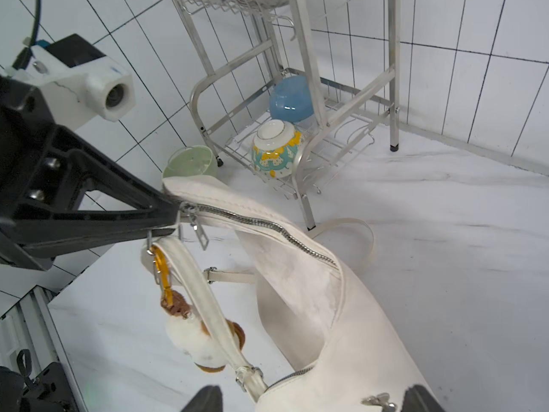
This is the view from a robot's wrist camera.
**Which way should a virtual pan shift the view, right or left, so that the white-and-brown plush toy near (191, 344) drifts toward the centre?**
left

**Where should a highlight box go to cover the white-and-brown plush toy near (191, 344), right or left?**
left

